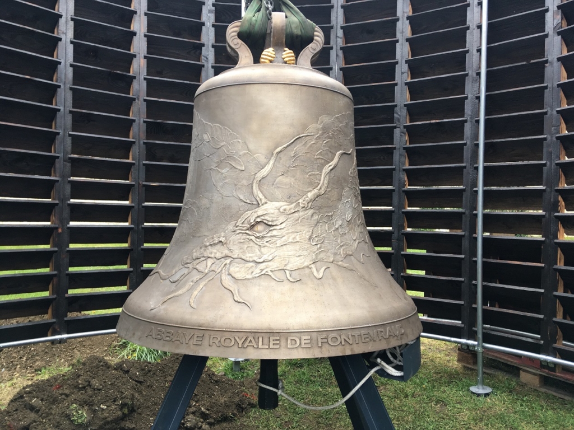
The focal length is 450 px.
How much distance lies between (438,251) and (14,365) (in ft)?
12.2

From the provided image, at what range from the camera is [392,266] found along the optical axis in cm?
369

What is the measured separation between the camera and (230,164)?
1.83m

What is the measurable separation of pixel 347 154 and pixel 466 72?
6.61 feet

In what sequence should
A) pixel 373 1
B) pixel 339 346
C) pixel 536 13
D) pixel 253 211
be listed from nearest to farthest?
pixel 339 346
pixel 253 211
pixel 536 13
pixel 373 1

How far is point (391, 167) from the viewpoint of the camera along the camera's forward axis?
12.1ft

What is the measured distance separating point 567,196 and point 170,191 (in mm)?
2955

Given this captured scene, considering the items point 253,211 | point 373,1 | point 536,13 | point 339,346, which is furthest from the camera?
point 373,1

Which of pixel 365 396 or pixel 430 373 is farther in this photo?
pixel 430 373

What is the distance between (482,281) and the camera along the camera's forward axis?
332cm

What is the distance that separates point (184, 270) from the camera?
5.70 ft

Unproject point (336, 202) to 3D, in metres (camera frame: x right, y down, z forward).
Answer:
(0.20, -0.05, 1.87)

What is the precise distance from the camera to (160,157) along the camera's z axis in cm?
382

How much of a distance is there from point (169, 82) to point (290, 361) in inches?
104

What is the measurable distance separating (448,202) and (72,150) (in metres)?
3.02

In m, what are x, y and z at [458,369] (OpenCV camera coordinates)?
(1.47, 1.32, 3.87)

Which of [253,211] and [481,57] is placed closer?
[253,211]

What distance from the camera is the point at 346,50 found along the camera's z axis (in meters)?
3.90

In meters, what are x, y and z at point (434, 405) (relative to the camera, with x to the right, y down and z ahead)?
(1.03, 1.34, 3.18)

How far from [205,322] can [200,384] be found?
2.03m

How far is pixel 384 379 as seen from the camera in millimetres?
3617

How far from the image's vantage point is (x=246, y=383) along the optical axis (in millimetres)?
3500

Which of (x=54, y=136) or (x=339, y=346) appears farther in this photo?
(x=54, y=136)
